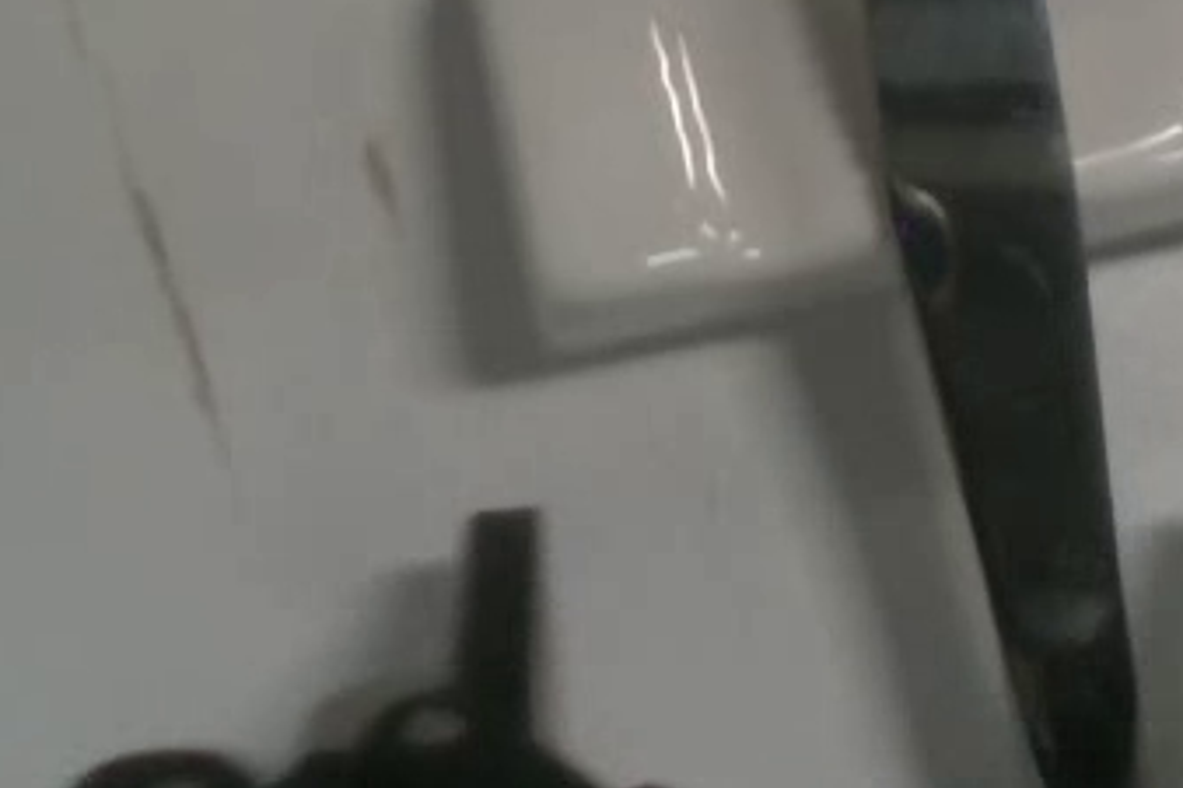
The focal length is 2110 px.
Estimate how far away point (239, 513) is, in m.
0.21
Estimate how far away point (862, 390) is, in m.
0.21
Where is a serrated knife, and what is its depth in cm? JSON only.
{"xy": [974, 218], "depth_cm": 19.6}
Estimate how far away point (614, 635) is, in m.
0.21
